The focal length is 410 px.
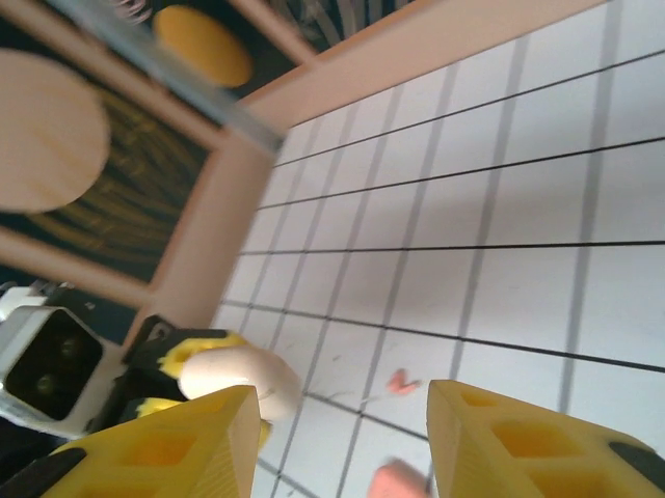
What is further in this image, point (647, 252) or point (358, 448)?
point (358, 448)

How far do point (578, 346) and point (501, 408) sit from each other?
31.3 cm

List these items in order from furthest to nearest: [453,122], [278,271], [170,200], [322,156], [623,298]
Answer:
[170,200] > [322,156] > [278,271] > [453,122] > [623,298]

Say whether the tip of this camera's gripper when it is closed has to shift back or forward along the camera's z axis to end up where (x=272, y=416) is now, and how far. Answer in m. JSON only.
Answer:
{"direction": "forward", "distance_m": 0.086}

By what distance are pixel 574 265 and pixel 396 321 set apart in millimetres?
192

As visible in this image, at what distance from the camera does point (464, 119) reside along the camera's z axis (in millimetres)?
530

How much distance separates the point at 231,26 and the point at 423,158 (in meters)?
0.396

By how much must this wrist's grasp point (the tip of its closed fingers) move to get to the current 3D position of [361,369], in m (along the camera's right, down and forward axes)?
(0.032, 0.102, 0.385)

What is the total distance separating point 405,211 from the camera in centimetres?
53.8

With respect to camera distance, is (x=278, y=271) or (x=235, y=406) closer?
(x=235, y=406)

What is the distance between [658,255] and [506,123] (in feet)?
0.749

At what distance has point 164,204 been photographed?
79.3 cm

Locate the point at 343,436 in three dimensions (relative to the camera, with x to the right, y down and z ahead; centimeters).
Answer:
(1.3, 20.5, 45.6)

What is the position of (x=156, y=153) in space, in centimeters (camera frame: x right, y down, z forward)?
(-33.8, -19.3, 78.5)

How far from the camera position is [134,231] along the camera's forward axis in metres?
0.757

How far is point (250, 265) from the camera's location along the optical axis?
0.763 m

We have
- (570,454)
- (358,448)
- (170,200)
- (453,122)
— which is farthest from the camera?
(170,200)

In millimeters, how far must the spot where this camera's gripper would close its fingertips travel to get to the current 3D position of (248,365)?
86

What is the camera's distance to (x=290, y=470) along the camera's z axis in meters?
0.490

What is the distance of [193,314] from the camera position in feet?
2.689

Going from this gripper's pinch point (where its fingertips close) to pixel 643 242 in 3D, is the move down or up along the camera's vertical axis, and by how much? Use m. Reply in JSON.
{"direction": "up", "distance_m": 0.043}

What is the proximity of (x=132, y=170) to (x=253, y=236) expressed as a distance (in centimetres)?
25.1

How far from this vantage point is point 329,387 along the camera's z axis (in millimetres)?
500

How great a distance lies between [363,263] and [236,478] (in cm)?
48.3

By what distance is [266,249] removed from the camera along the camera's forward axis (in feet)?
2.452

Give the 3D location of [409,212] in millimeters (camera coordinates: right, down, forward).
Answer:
(101, -53, 532)

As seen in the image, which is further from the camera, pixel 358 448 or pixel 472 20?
pixel 472 20
